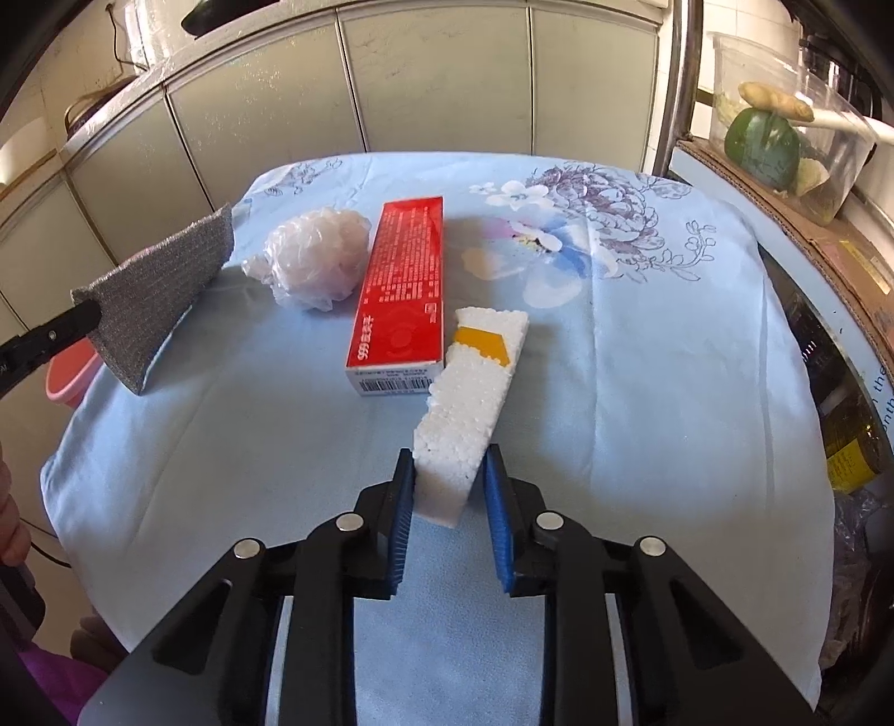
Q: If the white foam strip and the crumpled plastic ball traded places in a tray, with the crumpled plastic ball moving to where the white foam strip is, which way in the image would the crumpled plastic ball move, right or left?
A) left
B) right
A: B
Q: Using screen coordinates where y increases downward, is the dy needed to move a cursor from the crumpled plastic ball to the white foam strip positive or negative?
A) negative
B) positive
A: B
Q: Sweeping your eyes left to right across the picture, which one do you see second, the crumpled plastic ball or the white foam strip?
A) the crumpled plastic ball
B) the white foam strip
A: B
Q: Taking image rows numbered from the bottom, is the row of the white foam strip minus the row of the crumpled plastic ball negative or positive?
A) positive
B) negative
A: B
